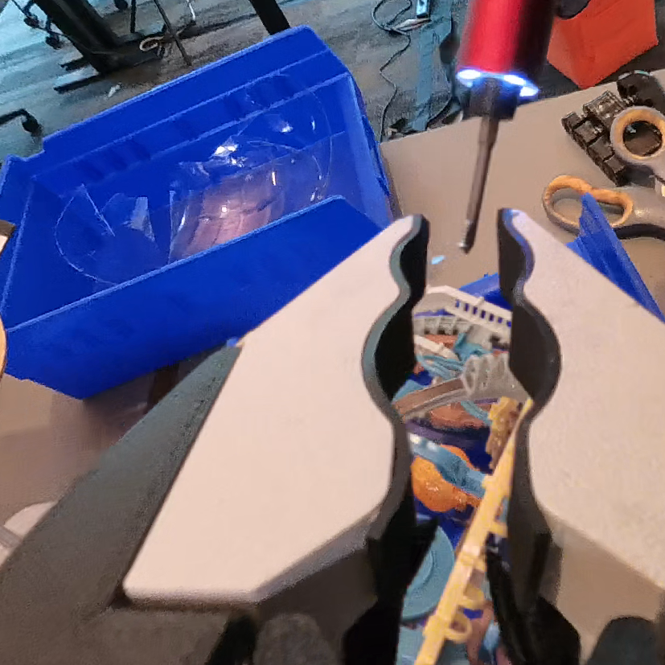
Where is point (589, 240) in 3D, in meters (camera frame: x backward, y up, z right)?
(-0.342, 0.053, 0.149)

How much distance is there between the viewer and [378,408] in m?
0.09

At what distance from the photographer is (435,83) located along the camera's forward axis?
7.009 feet

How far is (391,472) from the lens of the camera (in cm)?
7.7

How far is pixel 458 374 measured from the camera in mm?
269

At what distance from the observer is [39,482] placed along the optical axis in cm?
53.4

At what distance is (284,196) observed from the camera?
510mm

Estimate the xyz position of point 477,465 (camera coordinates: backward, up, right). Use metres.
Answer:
(-0.266, -0.054, 0.063)

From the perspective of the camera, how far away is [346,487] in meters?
0.08

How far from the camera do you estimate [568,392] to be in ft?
0.27

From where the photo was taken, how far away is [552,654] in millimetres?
219
